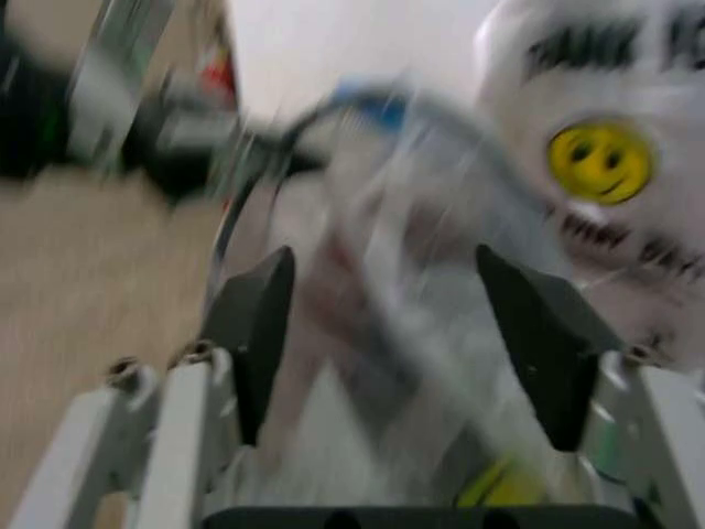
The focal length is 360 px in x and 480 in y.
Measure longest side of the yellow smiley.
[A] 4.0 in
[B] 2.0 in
[A]
